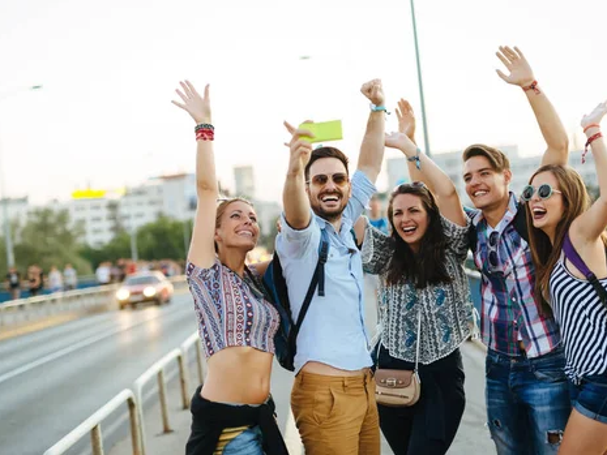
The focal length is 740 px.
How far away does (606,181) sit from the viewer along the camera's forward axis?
333 cm

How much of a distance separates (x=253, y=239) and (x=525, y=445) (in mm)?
1697

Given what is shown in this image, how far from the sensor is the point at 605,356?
324 centimetres

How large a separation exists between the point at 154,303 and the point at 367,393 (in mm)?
28307

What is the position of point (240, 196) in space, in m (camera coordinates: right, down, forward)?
(-0.33, -0.17, 3.90)

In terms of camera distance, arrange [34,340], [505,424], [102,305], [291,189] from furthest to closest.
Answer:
[102,305] > [34,340] > [505,424] > [291,189]

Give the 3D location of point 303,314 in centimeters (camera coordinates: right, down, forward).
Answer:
(0, 39, 335)

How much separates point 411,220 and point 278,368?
7.88 meters

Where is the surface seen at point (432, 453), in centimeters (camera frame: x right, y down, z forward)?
(64, 111, 368)

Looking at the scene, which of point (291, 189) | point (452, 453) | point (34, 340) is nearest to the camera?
point (291, 189)

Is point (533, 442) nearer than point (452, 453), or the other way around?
point (533, 442)

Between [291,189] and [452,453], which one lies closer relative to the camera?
[291,189]

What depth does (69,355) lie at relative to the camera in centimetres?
1567

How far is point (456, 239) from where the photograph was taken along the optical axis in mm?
3942

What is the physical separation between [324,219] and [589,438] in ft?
4.99

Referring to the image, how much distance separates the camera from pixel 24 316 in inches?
1006

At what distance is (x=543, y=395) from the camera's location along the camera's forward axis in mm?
3518

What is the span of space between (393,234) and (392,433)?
106 centimetres

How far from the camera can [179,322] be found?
21545mm

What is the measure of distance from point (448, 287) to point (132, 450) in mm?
4046

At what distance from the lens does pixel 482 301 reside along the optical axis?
386 centimetres

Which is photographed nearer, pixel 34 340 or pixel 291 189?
pixel 291 189

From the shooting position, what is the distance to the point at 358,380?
134 inches
